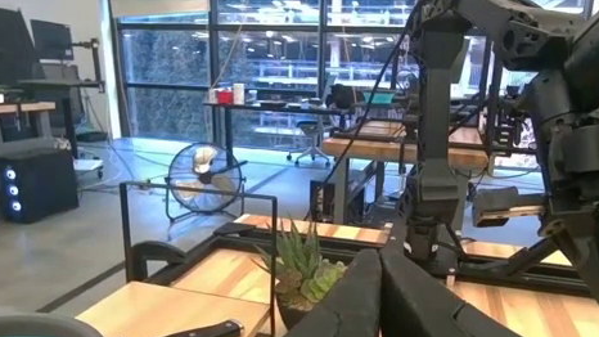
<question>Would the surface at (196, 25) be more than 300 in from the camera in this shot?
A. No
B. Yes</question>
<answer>A. No</answer>
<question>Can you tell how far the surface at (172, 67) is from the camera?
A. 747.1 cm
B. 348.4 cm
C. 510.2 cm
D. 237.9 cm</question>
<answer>C. 510.2 cm</answer>
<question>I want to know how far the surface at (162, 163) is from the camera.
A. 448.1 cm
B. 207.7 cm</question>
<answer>A. 448.1 cm</answer>
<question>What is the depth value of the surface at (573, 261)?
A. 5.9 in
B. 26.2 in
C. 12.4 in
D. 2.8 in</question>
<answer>C. 12.4 in</answer>
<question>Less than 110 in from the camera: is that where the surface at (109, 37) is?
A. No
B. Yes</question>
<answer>A. No</answer>
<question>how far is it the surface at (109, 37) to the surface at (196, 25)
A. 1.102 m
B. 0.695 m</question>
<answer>A. 1.102 m</answer>
